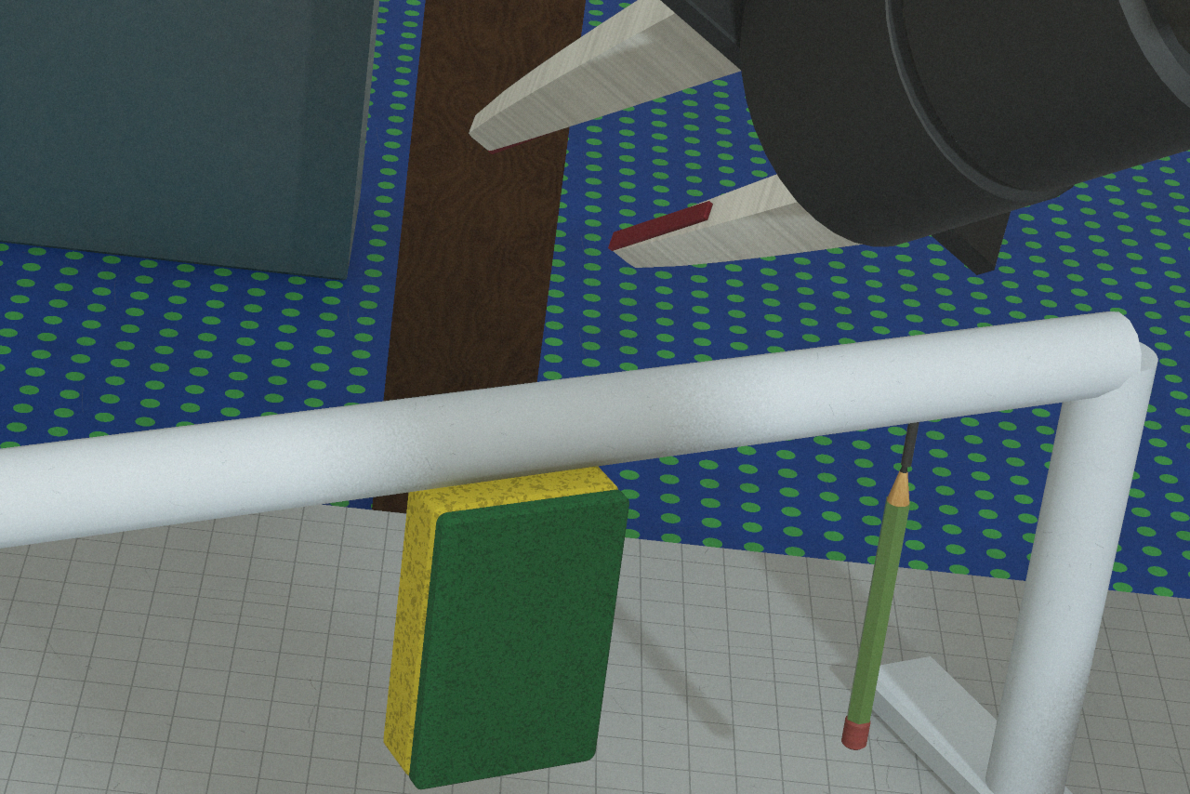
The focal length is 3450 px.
[request] Range to the pencil at (877, 614)? Use mm. A rough figure will do.
[reply] 1047
[request] The sponge at (504, 625) and the pencil at (877, 614): distance? Use mm. A rough figure will do.
[reply] 145
[request] Guess how far the sponge at (504, 625) is from the lens. Use mm. A rough figure will do.
[reply] 953
[request] What's the distance to point (898, 528) from the camera position? Use mm. A rough figure will do.
[reply] 1033
[request] Distance from camera to point (850, 117): does it exceed 480 millimetres?
[reply] yes
[request] Say how far point (898, 528) is from point (843, 617). Use mm. A rough figure will do.
[reply] 193
